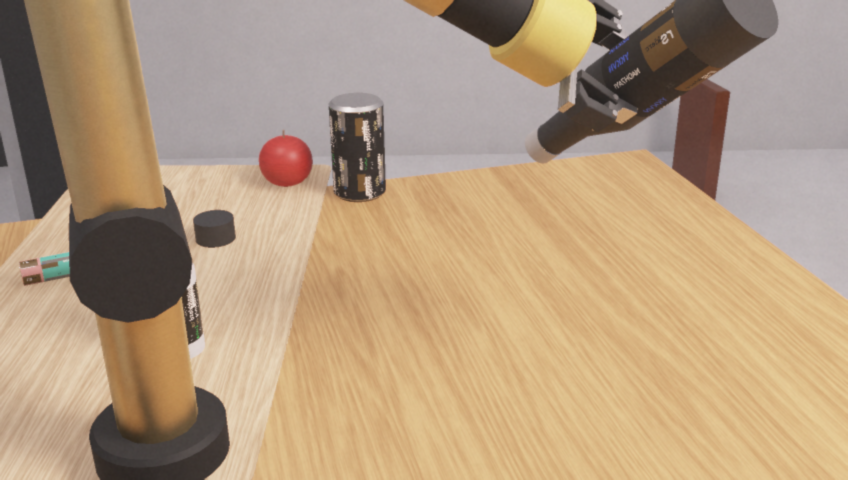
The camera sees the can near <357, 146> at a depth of 113.0 cm.
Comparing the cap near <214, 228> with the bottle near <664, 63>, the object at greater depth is the cap.
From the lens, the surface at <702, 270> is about 100.1 cm away.
